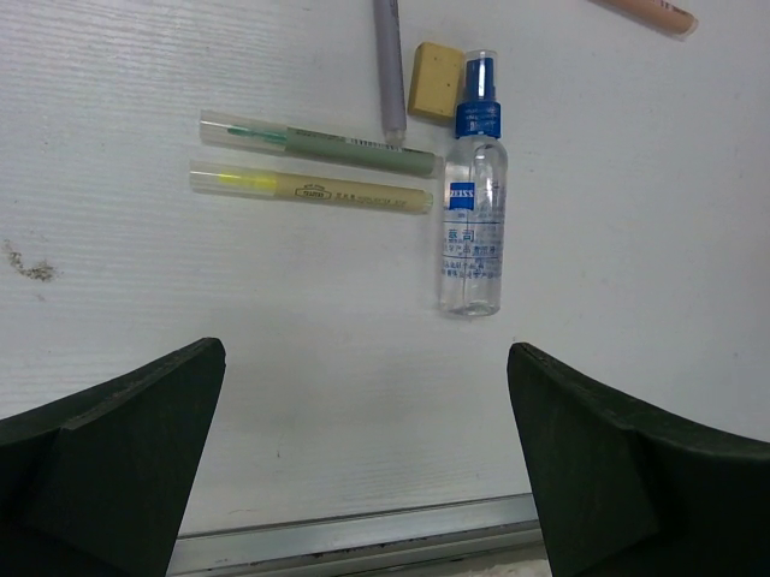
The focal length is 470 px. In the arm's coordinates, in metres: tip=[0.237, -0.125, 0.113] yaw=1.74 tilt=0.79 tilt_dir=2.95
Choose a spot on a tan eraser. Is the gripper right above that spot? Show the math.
Tan eraser: pixel (437, 75)
Going straight down, the gripper lands at: (305, 300)
Gap right in the image ≈ 0.065 m
Gap up in the image ≈ 0.112 m
Image right, in the arm's axes = (cos(yaw), sin(yaw)) = (cos(1.74), sin(1.74)) = (-0.168, 0.986)
Image up, in the arm's axes = (-sin(yaw), cos(yaw)) = (-0.986, -0.168)
Move = gap right * image right + gap up * image up = 0.065 * (-0.168, 0.986) + 0.112 * (-0.986, -0.168) = (-0.121, 0.045) m
Target = tip + move = (0.237, -0.125) + (-0.121, 0.045) = (0.116, -0.080) m
Length of the move = sqrt((-0.121)^2 + 0.045^2) = 0.129 m
Lined up (within 0.02 m)? 0.129 >= 0.02, so no
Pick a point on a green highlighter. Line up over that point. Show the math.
Green highlighter: pixel (220, 129)
Going straight down, the gripper lands at: (305, 300)
Gap right in the image ≈ -0.038 m
Gap up in the image ≈ 0.082 m
Image right, in the arm's axes = (cos(yaw), sin(yaw)) = (cos(1.74), sin(1.74)) = (-0.168, 0.986)
Image up, in the arm's axes = (-sin(yaw), cos(yaw)) = (-0.986, -0.168)
Move = gap right * image right + gap up * image up = -0.038 * (-0.168, 0.986) + 0.082 * (-0.986, -0.168) = (-0.074, -0.051) m
Target = tip + move = (0.237, -0.125) + (-0.074, -0.051) = (0.163, -0.176) m
Length of the move = sqrt((-0.074)^2 + (-0.051)^2) = 0.090 m
Lined up before the move (within 0.02 m)? 0.090 >= 0.02, so no
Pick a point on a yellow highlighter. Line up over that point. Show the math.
Yellow highlighter: pixel (209, 179)
Going straight down, the gripper lands at: (305, 300)
Gap right in the image ≈ -0.044 m
Gap up in the image ≈ 0.059 m
Image right, in the arm's axes = (cos(yaw), sin(yaw)) = (cos(1.74), sin(1.74)) = (-0.168, 0.986)
Image up, in the arm's axes = (-sin(yaw), cos(yaw)) = (-0.986, -0.168)
Move = gap right * image right + gap up * image up = -0.044 * (-0.168, 0.986) + 0.059 * (-0.986, -0.168) = (-0.051, -0.053) m
Target = tip + move = (0.237, -0.125) + (-0.051, -0.053) = (0.186, -0.178) m
Length of the move = sqrt((-0.051)^2 + (-0.053)^2) = 0.074 m
Lined up before the move (within 0.02 m)? 0.074 >= 0.02, so no
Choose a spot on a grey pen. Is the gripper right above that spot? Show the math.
Grey pen: pixel (383, 18)
Going straight down, the gripper lands at: (305, 300)
Gap right in the image ≈ 0.038 m
Gap up in the image ≈ 0.135 m
Image right, in the arm's axes = (cos(yaw), sin(yaw)) = (cos(1.74), sin(1.74)) = (-0.168, 0.986)
Image up, in the arm's axes = (-sin(yaw), cos(yaw)) = (-0.986, -0.168)
Move = gap right * image right + gap up * image up = 0.038 * (-0.168, 0.986) + 0.135 * (-0.986, -0.168) = (-0.139, 0.015) m
Target = tip + move = (0.237, -0.125) + (-0.139, 0.015) = (0.098, -0.110) m
Length of the move = sqrt((-0.139)^2 + 0.015^2) = 0.140 m
Lined up (within 0.02 m)? 0.140 >= 0.02, so no
